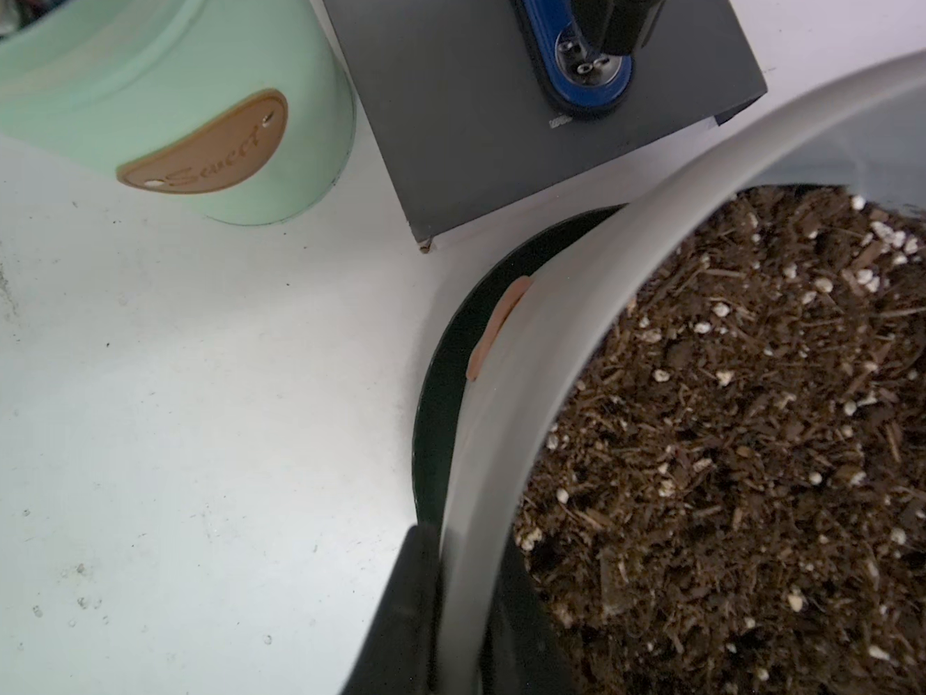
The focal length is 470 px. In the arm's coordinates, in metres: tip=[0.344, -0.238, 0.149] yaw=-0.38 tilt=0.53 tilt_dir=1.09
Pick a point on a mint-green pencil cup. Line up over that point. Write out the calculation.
Mint-green pencil cup: pixel (180, 81)
Spot straight below the gripper: (462, 547)
Gap right in the image ≈ -0.070 m
Gap up in the image ≈ 0.100 m
Image right, in the arm's axes = (cos(yaw), sin(yaw)) = (cos(-0.38), sin(-0.38)) = (0.929, -0.371)
Image up, in the arm's axes = (-sin(yaw), cos(yaw)) = (0.371, 0.929)
Move = gap right · image right + gap up · image up = -0.070 · (0.929, -0.371) + 0.100 · (0.371, 0.929) = (-0.028, 0.119) m
Target = tip + move = (0.344, -0.238) + (-0.028, 0.119) = (0.316, -0.119) m
Length of the move = √((-0.028)² + 0.119²) = 0.122 m
Lined up already (within 0.02 m)? 0.122 ≥ 0.02, so no
